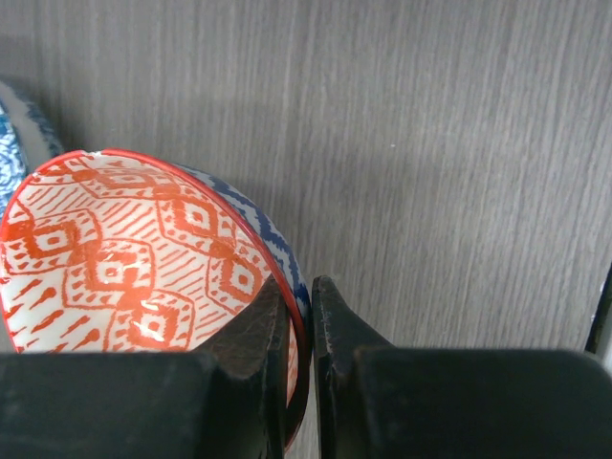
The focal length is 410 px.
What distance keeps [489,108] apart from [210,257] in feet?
0.433

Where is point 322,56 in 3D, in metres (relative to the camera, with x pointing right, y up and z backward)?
(0.008, 0.079, -0.189)

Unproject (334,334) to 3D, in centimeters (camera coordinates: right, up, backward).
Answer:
(0.6, -2.3, -9.0)

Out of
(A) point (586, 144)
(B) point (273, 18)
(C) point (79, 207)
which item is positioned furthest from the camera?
(B) point (273, 18)

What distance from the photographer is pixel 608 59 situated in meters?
0.161

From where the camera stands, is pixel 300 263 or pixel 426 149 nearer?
pixel 426 149

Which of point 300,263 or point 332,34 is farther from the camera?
point 300,263

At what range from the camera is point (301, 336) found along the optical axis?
11.2cm

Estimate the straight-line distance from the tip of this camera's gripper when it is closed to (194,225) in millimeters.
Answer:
48

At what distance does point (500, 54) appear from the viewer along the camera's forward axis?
0.170 metres

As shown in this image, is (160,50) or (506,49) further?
(160,50)

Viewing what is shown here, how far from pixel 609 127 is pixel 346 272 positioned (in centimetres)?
12.6

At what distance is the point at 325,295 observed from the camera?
119mm

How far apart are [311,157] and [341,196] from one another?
0.078 feet

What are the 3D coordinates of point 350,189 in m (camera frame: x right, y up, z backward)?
(0.021, 0.019, -0.196)

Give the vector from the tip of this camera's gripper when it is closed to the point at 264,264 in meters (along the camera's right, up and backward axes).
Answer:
(-0.014, 0.007, -0.005)

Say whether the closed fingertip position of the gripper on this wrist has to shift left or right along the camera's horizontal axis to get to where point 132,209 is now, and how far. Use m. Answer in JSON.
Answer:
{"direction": "left", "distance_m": 0.064}

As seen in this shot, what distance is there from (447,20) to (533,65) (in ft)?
0.131

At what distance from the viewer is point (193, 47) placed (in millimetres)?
204

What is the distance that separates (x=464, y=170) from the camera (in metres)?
0.182

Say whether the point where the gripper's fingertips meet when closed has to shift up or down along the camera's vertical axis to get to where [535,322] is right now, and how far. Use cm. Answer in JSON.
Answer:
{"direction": "down", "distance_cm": 2.2}

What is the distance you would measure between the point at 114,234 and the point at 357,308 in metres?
0.116

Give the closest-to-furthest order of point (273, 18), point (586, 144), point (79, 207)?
point (79, 207) → point (586, 144) → point (273, 18)

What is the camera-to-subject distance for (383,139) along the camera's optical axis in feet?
0.618

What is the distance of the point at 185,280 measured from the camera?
0.172 metres

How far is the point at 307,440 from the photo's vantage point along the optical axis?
226 millimetres

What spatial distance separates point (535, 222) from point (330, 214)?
9.1cm
